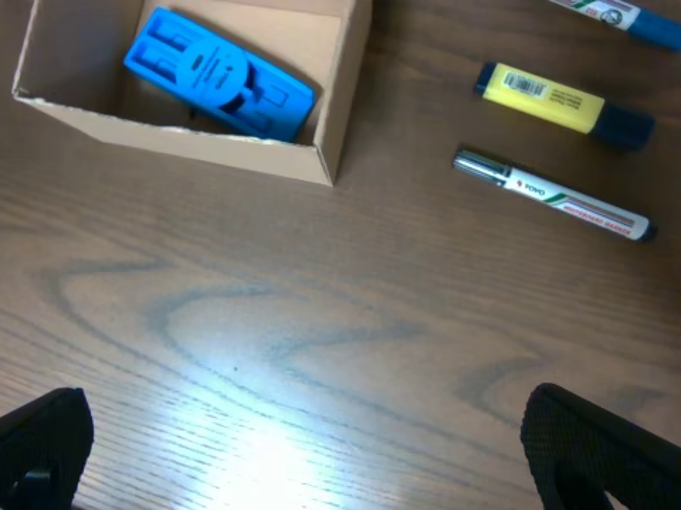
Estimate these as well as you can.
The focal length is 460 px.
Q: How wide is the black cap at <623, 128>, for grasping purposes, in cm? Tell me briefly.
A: The true width of the black cap at <623, 128> is 2.3 centimeters.
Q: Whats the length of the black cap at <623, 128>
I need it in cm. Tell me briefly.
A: The longest measurement of the black cap at <623, 128> is around 3.4 centimeters.
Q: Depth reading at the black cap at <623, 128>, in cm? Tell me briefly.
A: The distance between the lens and the black cap at <623, 128> is 30.1 centimeters.
